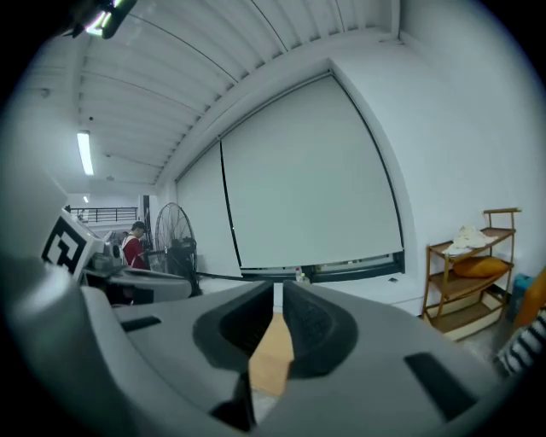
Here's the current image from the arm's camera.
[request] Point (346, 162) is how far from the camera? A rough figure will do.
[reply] 100 cm
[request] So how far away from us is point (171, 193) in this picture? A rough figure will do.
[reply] 246 cm
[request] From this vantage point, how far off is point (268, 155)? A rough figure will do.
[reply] 135 cm
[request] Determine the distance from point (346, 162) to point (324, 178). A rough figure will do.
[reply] 24 cm
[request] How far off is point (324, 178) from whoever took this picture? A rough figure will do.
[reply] 110 cm
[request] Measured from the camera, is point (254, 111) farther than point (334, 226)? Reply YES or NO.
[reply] YES
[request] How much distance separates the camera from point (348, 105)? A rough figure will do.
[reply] 93 cm
